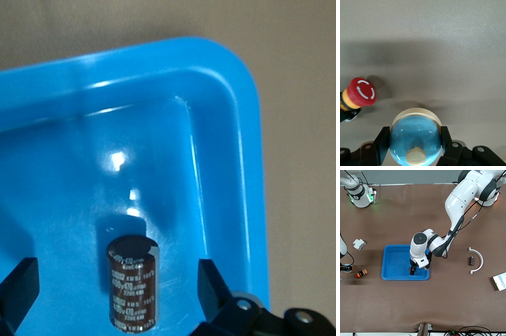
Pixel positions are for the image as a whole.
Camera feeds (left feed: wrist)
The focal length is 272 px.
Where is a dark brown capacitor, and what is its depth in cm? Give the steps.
Location: (134, 287)
Endpoints: (110, 284), (157, 284)
Apparent size = 157 - 110 = 47 px
Physical size ≈ 2.6 cm
Distance from the camera = focal length * physical size / apparent size = 272 * 2.6 / 47 = 15.0 cm
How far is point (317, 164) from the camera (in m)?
0.19
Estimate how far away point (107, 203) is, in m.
0.16
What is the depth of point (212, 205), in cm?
16.4
